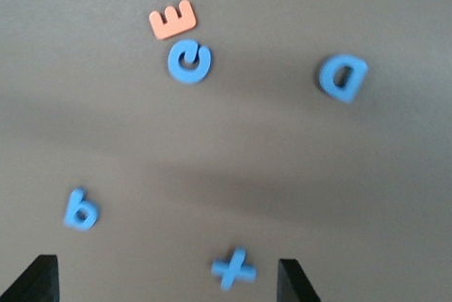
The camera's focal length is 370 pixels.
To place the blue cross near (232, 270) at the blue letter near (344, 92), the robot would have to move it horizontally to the right in the image.
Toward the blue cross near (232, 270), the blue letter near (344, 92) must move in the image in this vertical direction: down.
